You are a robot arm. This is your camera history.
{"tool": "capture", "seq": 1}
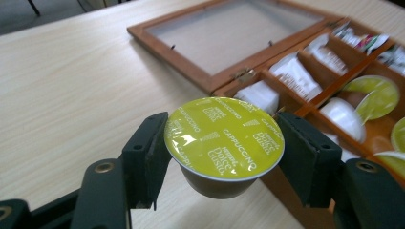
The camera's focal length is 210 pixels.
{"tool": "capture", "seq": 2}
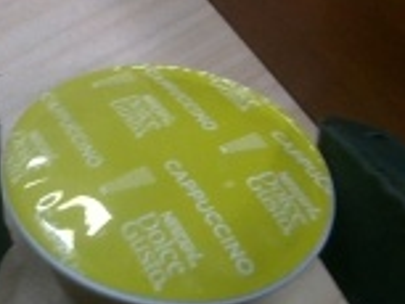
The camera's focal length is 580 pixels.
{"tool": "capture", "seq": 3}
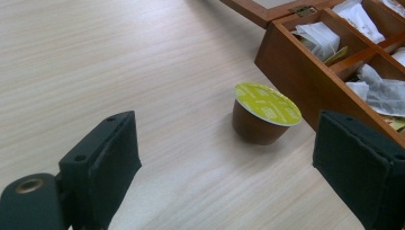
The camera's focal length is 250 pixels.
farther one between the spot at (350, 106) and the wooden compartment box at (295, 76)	wooden compartment box at (295, 76)
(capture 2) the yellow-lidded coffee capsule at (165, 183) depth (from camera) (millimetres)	78
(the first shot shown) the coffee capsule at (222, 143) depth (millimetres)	88
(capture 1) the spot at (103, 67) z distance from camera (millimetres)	273
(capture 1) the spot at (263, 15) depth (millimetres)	374
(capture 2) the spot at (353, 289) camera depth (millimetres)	91
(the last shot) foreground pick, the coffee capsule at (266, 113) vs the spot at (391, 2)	coffee capsule at (266, 113)
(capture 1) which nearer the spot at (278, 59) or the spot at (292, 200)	spot at (292, 200)
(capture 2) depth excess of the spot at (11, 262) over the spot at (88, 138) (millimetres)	33
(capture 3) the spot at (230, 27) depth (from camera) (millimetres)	274
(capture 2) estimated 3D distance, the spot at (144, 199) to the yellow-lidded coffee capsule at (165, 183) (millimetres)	4
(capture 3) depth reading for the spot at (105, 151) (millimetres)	72
